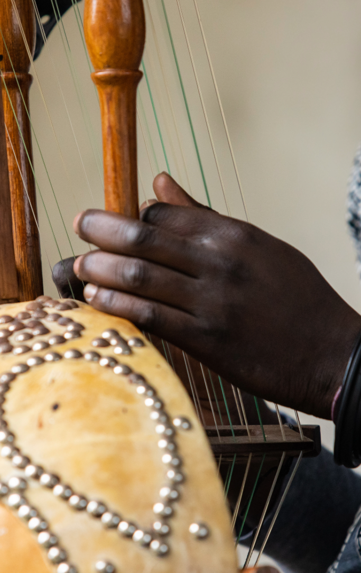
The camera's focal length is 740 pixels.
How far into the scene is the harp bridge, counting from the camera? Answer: Approximately 0.489 m.
